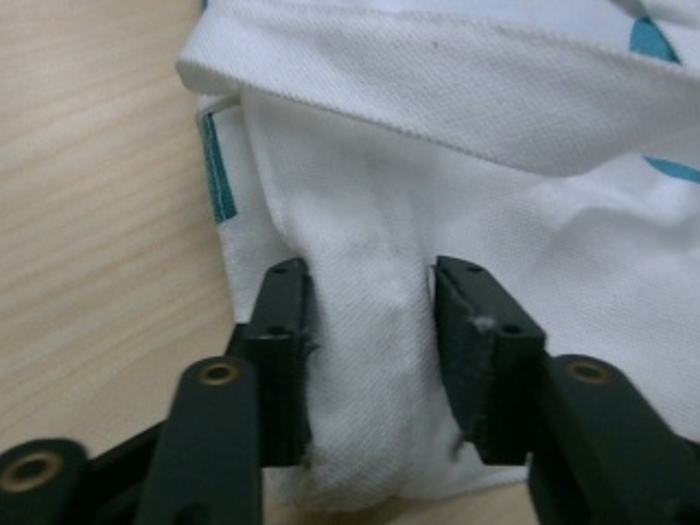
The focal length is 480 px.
Between pixel [652, 412] and pixel [171, 311], the one closer to the camera is pixel [652, 412].
In the real scene, pixel [598, 241] and pixel [82, 165] are separated by 162 mm, point to point.
The distance of pixel [652, 412] from pixel [171, 311] is about 111 mm.
The depth of pixel [598, 241] is 137 mm.
Pixel [359, 254] appears at a camera distance of 99 mm.
